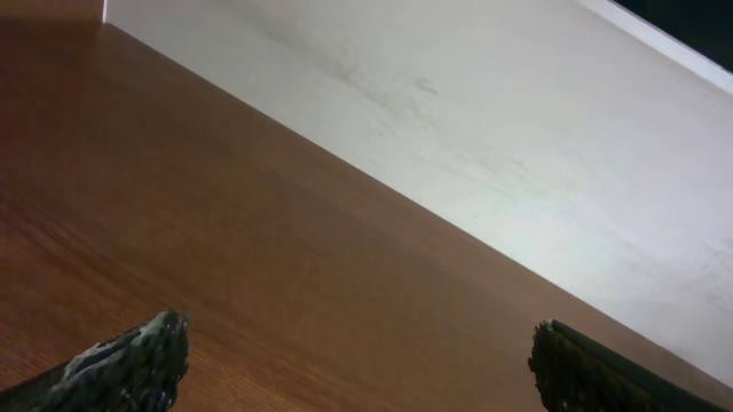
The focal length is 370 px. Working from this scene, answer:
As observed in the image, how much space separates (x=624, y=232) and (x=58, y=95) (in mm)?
790

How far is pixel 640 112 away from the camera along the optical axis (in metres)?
0.522

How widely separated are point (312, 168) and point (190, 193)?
8.05 inches

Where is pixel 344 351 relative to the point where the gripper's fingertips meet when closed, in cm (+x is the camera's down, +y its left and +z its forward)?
(8.9, 1.9, 21.9)

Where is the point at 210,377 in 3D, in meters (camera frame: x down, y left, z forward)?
(0.113, 0.104, 0.244)

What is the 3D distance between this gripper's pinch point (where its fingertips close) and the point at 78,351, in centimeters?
21.8

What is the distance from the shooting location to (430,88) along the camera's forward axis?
56.3cm

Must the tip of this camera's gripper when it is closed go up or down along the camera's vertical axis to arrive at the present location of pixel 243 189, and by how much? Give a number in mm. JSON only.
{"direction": "up", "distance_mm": 54}

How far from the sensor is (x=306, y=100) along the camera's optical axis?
0.605 meters

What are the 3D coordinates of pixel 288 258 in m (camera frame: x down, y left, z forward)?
(0.051, 0.080, 0.374)

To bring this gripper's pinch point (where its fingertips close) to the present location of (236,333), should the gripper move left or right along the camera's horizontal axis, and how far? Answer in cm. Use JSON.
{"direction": "left", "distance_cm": 9.8}

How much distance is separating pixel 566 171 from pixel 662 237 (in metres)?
0.191

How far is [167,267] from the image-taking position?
0.296 m

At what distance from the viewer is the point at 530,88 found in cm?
53.7

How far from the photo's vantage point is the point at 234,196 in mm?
412

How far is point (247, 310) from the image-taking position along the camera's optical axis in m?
0.300

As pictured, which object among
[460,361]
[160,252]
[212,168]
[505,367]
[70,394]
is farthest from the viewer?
[212,168]

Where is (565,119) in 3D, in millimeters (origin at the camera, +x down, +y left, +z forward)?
(-129, -291, 543)

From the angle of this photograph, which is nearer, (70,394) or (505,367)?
(70,394)

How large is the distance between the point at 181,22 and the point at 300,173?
330 mm

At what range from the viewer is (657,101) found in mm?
512

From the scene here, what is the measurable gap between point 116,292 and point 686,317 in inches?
32.20

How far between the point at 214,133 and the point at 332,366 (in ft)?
1.151

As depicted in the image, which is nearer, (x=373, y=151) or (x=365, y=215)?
(x=365, y=215)

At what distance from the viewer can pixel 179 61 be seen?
619mm

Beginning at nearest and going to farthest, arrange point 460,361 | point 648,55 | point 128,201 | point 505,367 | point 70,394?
point 70,394 < point 128,201 < point 460,361 < point 505,367 < point 648,55

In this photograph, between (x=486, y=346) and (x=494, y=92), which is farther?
(x=494, y=92)
